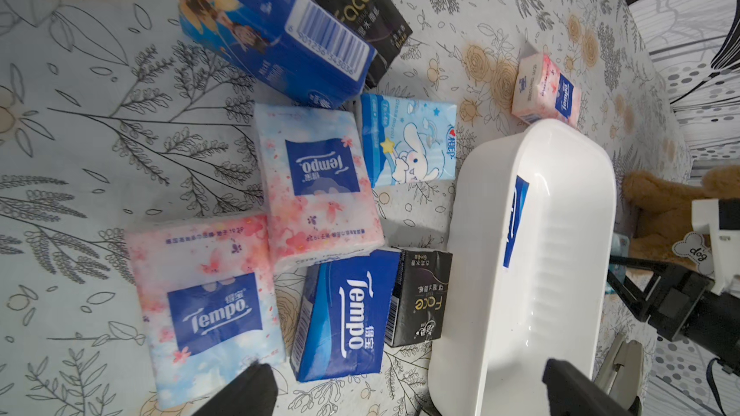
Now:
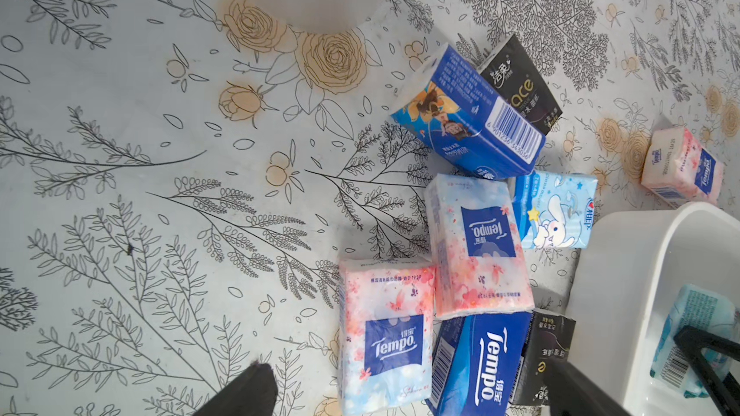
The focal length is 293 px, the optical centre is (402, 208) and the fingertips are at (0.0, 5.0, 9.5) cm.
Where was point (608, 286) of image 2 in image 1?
[476, 214]
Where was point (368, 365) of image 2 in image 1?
[183, 344]
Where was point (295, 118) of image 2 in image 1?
[11, 32]
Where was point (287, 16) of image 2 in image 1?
out of view
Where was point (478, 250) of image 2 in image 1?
[308, 188]
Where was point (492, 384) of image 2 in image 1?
[360, 332]
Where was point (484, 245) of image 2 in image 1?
[317, 182]
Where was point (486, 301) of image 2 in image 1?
[318, 243]
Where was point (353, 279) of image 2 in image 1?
[136, 244]
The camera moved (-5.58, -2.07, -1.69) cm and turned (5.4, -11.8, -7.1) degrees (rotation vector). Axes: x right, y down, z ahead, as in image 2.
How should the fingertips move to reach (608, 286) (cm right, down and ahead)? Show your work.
Same point in image 1: (476, 214)
Lens distortion: small
Corrected for the turn = (476, 214) rotated by (-5.4, 11.8, 7.1) degrees = (542, 257)
Shift in x = 542 - 608 = -66 px
Pixels from centre = 542 - 402 = 140 px
Depth = (focal length · move right - pixels from centre · move ahead) / shift = (293 · (-5.58) - 140 · (-1.69)) / (-66) = (-1634.94 - (-236.6)) / (-66) = -1398.34 / (-66) = 21.2 cm
Right of the camera ≈ 14.9 cm
Down from the camera ≈ 5.3 cm
Offset = (right, down, depth) - fingertips = (14.9, 5.3, 21.2) - (0.0, 5.0, 9.5) = (14.9, 0.3, 11.7) cm
Between the fingers? no
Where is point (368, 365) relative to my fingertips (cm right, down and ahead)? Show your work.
Same point in image 1: (183, 344)
Lens distortion: small
Corrected for the turn = (183, 344) rotated by (-5.4, 11.8, 7.1) degrees = (244, 337)
Shift in x = 244 - 368 = -124 px
Pixels from centre = 244 - 402 = -158 px
Depth = (focal length · move right - pixels from centre · move ahead) / shift = (293 · (-5.58) - (-158) · (-1.69)) / (-124) = (-1634.94 - 267.02) / (-124) = -1901.96 / (-124) = 15.3 cm
Right of the camera ≈ -1.8 cm
Down from the camera ≈ 7.7 cm
Offset = (right, down, depth) - fingertips = (-1.8, 7.7, 15.3) - (0.0, 5.0, 9.5) = (-1.8, 2.7, 5.8) cm
Between the fingers? no
